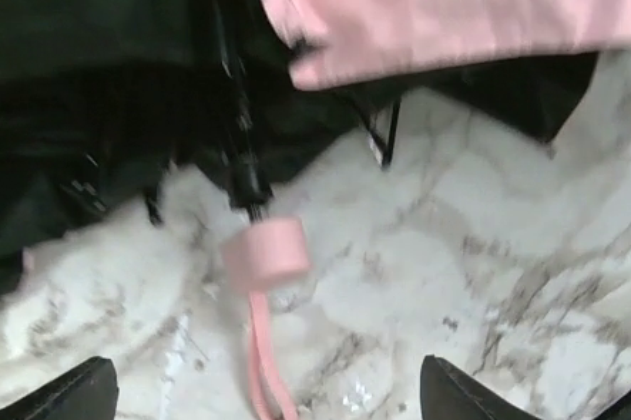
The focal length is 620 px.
In this picture, how far from the camera is the pink strap located at (267, 259)?
About 254 millimetres
